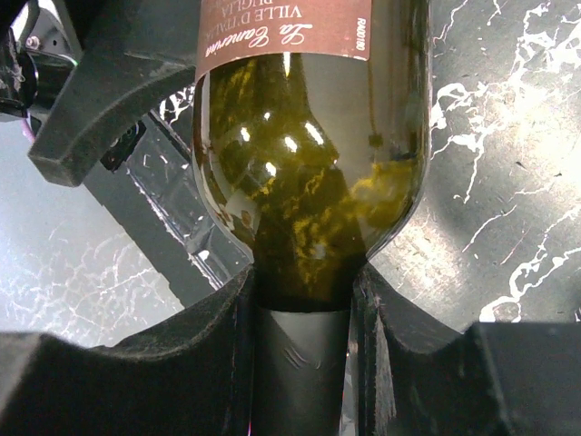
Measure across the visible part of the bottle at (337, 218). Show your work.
Actual span: about 5.8 cm
Endpoints: (214, 218), (406, 218)
Span in the image = 406 - 214 = 192 px
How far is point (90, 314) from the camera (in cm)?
49.0
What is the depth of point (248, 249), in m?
0.119
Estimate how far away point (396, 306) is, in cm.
9.6
